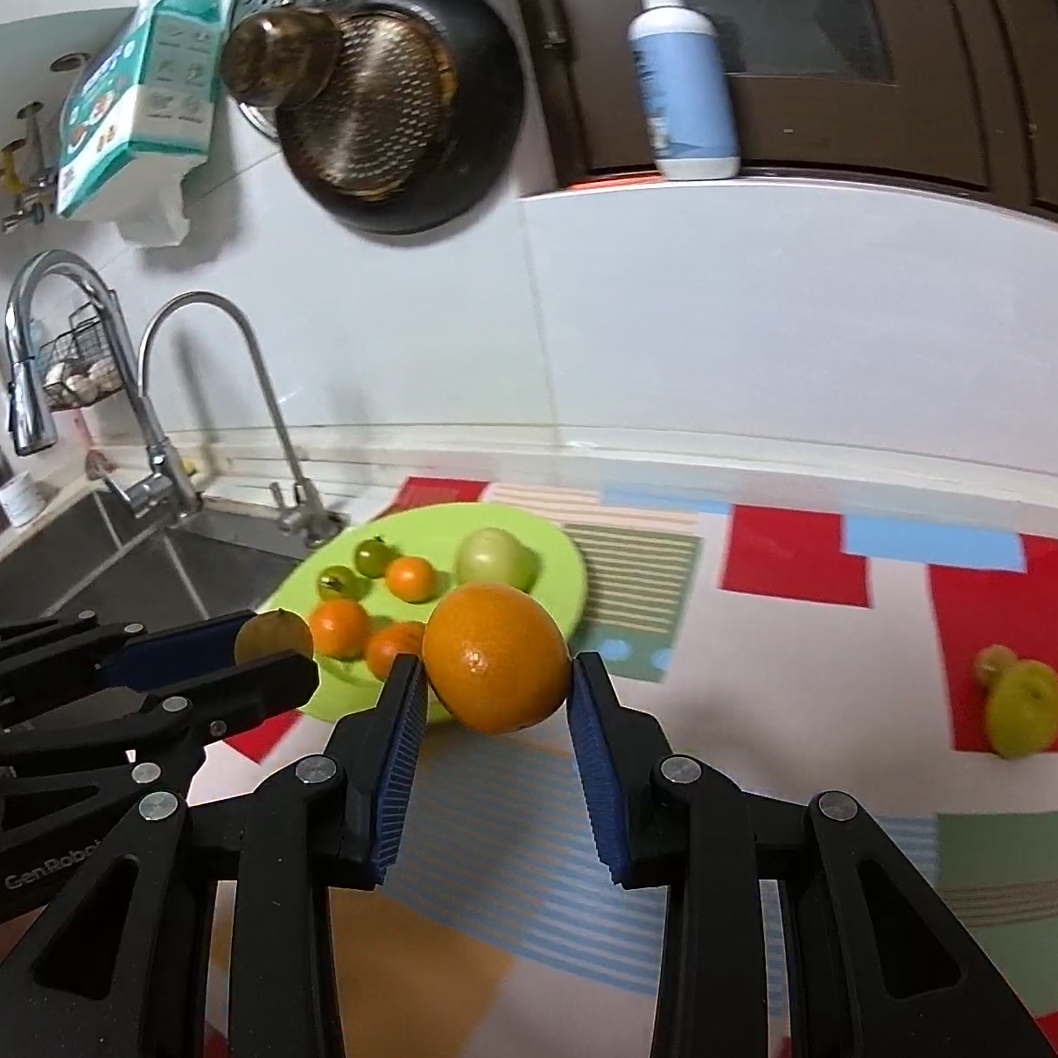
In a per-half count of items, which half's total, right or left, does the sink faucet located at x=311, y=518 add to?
left
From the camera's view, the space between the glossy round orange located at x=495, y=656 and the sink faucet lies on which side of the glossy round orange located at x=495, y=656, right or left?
left
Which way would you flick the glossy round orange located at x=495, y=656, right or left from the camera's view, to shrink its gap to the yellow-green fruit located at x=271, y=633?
left
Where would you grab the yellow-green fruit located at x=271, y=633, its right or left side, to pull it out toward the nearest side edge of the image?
left
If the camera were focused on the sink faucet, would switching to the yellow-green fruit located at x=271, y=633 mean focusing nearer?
yes
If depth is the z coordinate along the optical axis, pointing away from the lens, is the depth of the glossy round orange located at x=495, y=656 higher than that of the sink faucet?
no
